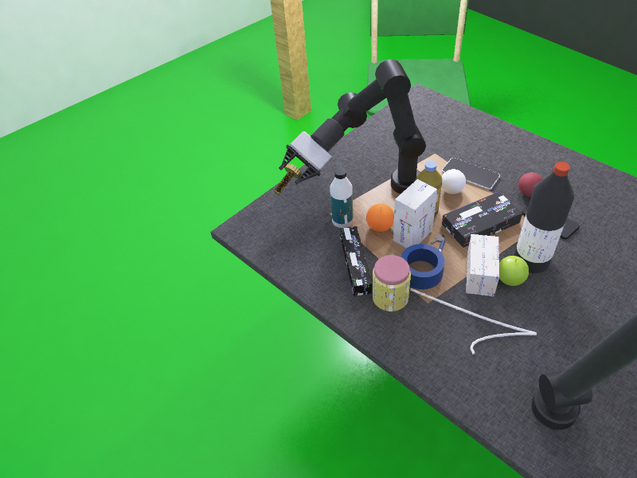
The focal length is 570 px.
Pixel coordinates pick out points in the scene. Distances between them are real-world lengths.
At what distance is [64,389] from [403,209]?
1507mm

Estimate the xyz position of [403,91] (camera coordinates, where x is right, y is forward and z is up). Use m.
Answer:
(0.205, 1.378, 0.358)

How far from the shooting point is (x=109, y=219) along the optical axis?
2.73 m

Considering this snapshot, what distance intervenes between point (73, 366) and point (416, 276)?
149.4cm

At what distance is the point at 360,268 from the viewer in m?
1.41

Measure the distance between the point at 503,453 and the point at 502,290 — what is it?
1.338 feet

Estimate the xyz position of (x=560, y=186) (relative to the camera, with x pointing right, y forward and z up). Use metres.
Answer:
(0.523, 1.231, 0.115)

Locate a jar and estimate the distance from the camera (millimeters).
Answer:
[391, 283], 1287 millimeters

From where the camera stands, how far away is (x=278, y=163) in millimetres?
2931

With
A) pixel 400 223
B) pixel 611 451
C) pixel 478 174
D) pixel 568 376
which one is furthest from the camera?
pixel 478 174

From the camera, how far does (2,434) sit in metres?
2.02

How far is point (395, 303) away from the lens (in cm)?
134.1

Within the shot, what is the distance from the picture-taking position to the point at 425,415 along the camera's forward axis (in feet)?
6.47

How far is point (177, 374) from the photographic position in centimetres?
214.2

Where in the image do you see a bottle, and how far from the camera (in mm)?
(545,219), 1282 mm

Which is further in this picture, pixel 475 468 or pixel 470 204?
pixel 475 468

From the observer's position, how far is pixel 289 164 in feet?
5.06

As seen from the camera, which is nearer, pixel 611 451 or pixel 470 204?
pixel 611 451

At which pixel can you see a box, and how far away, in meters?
(414, 213), 1.389 meters

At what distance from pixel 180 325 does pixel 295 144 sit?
1.07 meters
